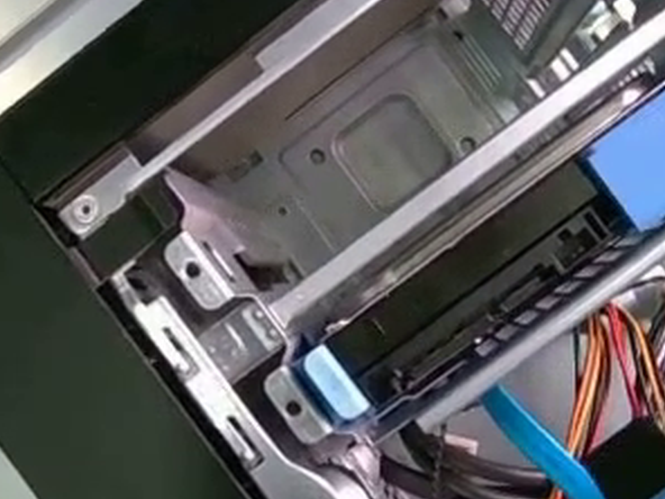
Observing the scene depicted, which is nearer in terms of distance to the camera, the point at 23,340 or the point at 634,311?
the point at 23,340

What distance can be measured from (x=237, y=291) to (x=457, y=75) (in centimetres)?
17.7

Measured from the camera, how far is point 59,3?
14.07 inches

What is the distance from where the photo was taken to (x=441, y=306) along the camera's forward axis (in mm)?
189

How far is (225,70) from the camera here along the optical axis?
176mm

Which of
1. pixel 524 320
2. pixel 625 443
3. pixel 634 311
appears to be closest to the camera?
pixel 625 443

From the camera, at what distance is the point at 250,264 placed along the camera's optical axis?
237 millimetres

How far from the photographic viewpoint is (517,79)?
33.3 centimetres

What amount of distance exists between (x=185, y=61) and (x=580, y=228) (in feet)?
0.288

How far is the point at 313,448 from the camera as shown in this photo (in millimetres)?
190

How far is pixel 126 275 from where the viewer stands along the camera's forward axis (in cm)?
18.2

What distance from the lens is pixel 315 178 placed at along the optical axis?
1.120 feet

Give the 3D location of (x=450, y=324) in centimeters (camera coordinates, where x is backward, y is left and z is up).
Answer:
(-18.8, -2.5, -1.6)

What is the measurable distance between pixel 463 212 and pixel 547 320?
0.030 metres

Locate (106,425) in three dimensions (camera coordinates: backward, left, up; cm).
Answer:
(-17.3, 4.5, -3.5)

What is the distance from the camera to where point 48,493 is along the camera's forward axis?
6.84 inches

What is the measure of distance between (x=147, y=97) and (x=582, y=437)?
0.176 metres

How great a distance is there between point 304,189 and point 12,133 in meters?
0.174

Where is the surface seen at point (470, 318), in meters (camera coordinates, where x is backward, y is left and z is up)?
(-0.189, -0.029, -0.015)

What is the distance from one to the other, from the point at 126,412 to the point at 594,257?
102 mm

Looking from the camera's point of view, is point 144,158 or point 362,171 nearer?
point 144,158

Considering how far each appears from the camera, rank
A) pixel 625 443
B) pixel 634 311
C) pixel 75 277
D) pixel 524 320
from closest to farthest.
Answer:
pixel 625 443, pixel 75 277, pixel 524 320, pixel 634 311

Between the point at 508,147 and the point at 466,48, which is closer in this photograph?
the point at 508,147
